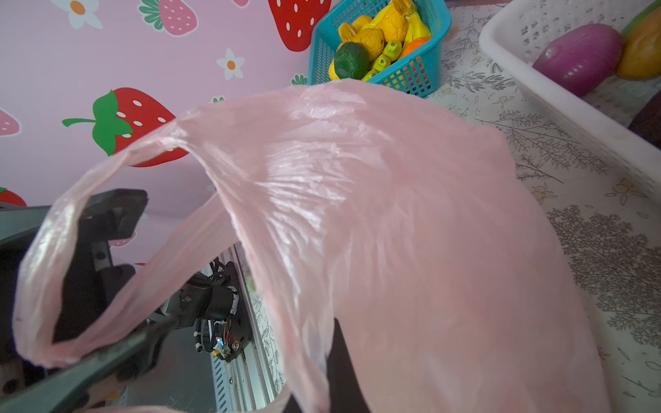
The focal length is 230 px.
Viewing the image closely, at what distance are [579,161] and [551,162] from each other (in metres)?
0.02

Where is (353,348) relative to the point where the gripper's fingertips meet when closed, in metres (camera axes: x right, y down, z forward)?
(0.014, 0.017, 0.019)

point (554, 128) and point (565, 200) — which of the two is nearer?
point (565, 200)

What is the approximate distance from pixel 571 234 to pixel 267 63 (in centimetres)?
64.9

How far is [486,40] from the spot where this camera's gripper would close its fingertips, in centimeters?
33.6

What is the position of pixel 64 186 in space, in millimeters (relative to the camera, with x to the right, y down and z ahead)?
(-594, -32, 525)

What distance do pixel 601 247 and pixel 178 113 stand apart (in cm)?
73.9

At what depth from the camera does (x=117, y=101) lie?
495mm

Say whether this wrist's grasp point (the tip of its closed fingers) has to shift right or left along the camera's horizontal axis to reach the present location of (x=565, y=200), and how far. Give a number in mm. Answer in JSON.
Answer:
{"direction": "right", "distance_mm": 257}

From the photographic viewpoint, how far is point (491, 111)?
0.34 metres

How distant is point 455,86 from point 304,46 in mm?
412

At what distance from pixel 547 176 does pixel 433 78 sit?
21.8 centimetres

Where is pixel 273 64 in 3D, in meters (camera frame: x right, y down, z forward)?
(-0.137, -0.332, 0.604)

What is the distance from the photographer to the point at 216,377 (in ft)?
1.47

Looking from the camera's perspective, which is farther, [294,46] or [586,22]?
[294,46]

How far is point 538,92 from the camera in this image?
212mm

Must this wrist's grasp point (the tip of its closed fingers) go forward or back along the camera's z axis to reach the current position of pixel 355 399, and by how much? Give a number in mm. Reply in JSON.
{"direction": "back", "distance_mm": 36}

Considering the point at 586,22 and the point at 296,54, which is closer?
the point at 586,22

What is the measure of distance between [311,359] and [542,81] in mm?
284

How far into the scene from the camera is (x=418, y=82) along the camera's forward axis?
39.0cm

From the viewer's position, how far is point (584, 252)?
224 mm

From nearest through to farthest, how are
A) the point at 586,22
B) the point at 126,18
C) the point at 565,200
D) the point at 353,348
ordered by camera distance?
the point at 353,348
the point at 565,200
the point at 586,22
the point at 126,18

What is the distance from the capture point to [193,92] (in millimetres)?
551

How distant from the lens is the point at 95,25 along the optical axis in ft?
1.41

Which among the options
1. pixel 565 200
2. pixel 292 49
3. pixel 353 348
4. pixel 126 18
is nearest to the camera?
pixel 353 348

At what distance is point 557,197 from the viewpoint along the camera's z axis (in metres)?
0.25

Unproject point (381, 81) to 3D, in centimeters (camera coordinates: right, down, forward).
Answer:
(8.5, -17.4, 36.0)
